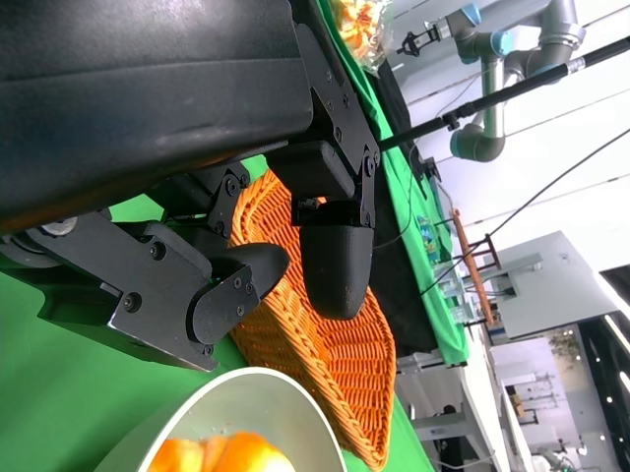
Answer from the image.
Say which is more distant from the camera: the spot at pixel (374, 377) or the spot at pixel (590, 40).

The spot at pixel (590, 40) is further away.

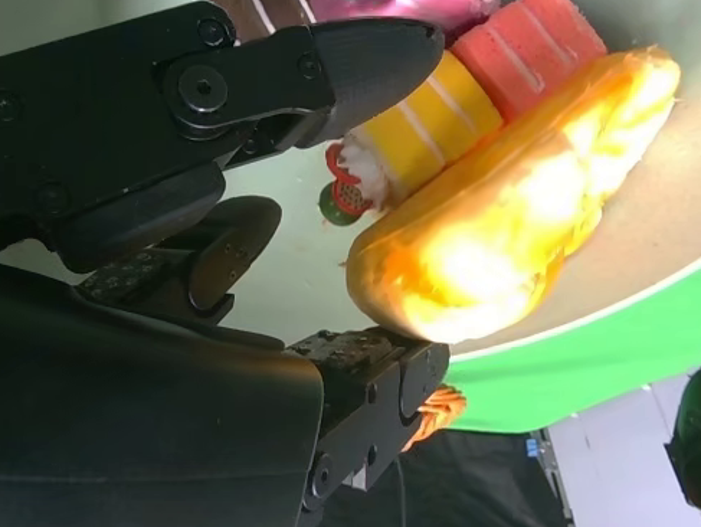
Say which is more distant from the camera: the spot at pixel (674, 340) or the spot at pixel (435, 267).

The spot at pixel (674, 340) is further away.

